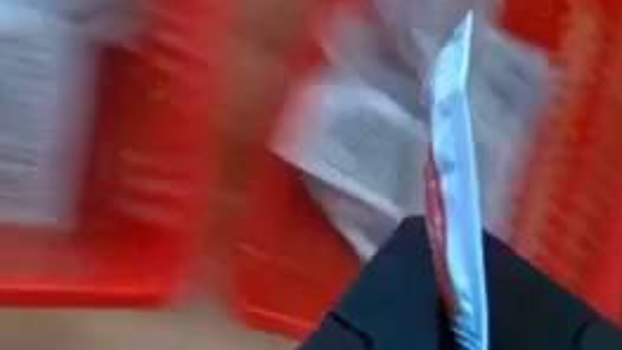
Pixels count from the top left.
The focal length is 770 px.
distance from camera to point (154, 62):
208 millimeters
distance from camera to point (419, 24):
248 millimeters
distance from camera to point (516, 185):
259 millimeters
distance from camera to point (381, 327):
72 millimeters
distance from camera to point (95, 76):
210 millimeters
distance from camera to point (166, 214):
190 millimeters
